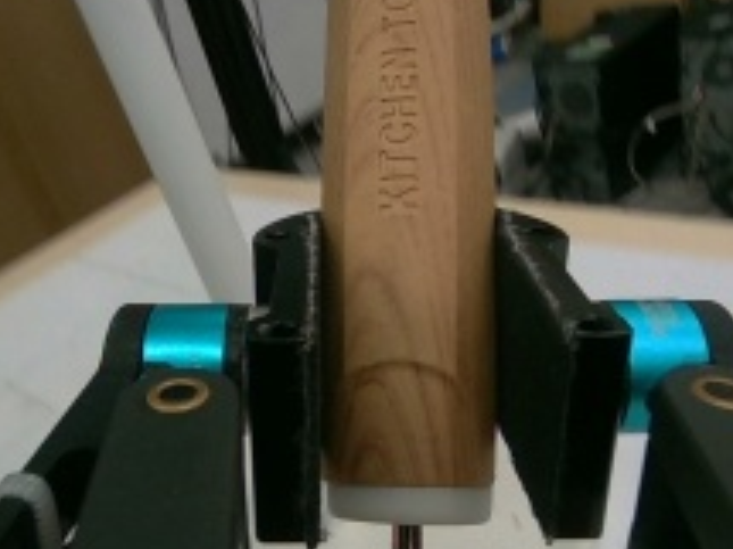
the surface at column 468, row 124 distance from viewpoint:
89mm
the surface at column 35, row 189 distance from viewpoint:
1963mm
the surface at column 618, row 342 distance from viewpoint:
66mm
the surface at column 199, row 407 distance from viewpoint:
63mm
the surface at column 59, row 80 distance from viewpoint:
1973mm
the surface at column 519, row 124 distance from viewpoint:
2032mm
